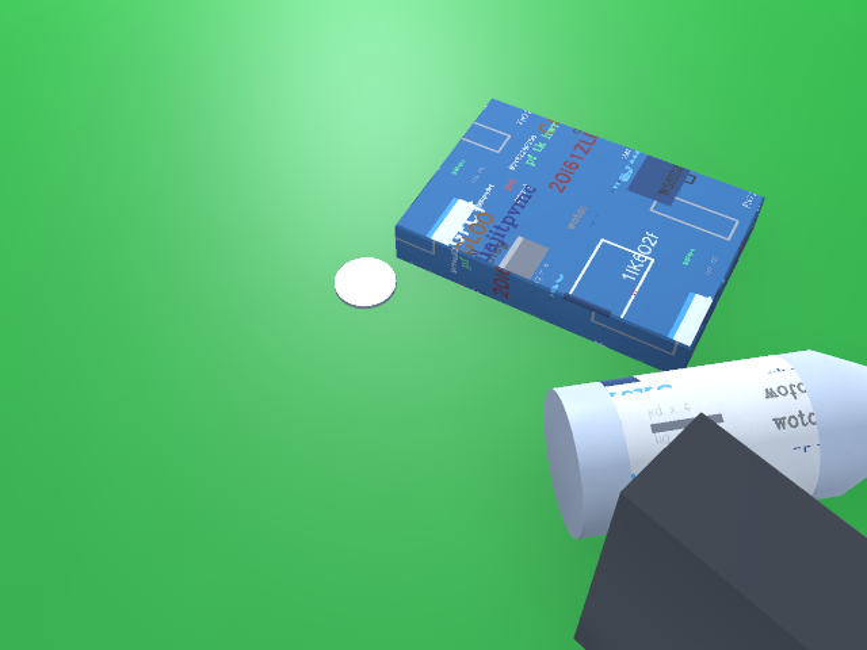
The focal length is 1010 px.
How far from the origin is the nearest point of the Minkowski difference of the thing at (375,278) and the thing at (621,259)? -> 0.5 centimetres
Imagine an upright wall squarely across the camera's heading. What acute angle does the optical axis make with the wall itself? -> 36 deg
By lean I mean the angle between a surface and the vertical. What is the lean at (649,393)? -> 71 deg
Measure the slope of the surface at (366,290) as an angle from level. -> 0 deg
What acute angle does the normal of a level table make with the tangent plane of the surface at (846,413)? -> 68 deg
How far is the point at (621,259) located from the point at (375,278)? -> 9.3 centimetres
